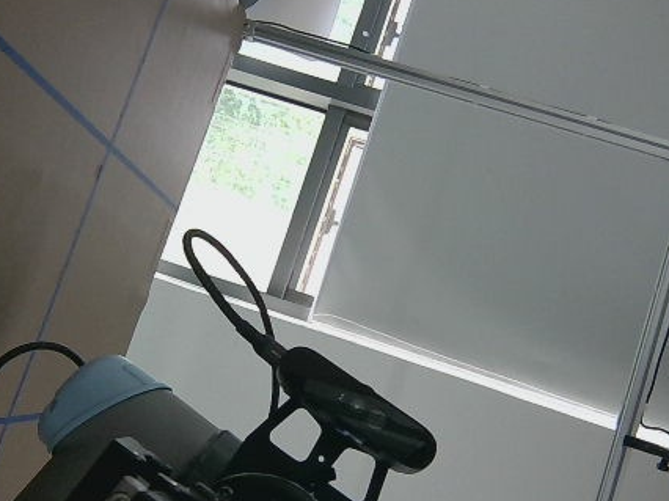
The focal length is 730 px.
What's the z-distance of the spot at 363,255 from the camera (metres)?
about 2.46 m

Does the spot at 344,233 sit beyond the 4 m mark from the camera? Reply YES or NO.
NO

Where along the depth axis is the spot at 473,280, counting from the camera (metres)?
about 2.43 m

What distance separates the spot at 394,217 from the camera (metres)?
about 2.47 m

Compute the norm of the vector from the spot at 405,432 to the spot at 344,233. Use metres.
about 2.11 m

